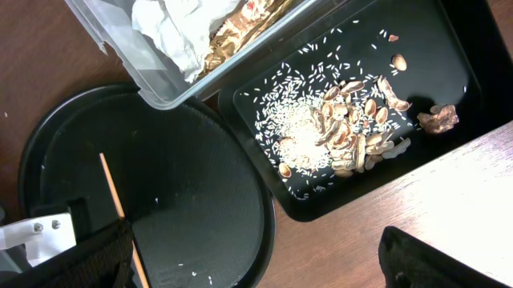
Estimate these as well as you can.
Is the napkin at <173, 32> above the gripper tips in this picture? Yes.
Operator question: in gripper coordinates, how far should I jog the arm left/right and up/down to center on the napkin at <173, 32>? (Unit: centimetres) Left: 9 cm / up: 6 cm.
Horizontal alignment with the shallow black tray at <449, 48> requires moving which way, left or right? Right.
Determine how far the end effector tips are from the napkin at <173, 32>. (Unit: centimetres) 25 cm.
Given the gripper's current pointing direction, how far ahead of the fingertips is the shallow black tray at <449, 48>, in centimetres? 23 cm.
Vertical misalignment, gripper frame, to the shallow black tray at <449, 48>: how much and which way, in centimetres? Up: 5 cm.
